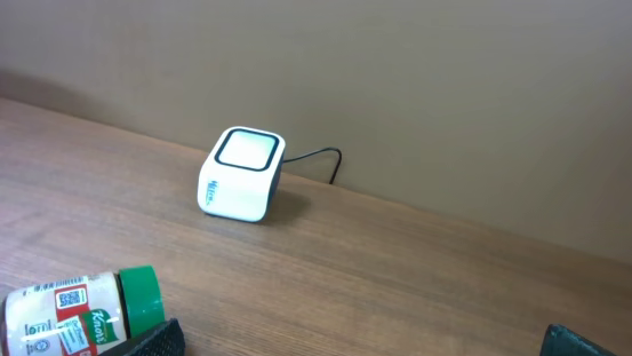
Q1. Scanning upward from the bottom edge of the image, which of the green lid or the white barcode scanner do you hit first?
A1. the green lid

Q2. Does a band rising from the image's bottom edge touch the white barcode scanner before it touches the green lid?
A2. no

Q3. Looking at this photo directly, which side of the picture is the green lid on, right or left?
A3. left

Q4. If the green lid and the white barcode scanner swapped places, would the green lid look smaller to the camera afterward?
A4. yes

Q5. If the gripper is at the image centre, which way, left or right, must it move in the image to get away from the green lid?
A5. right

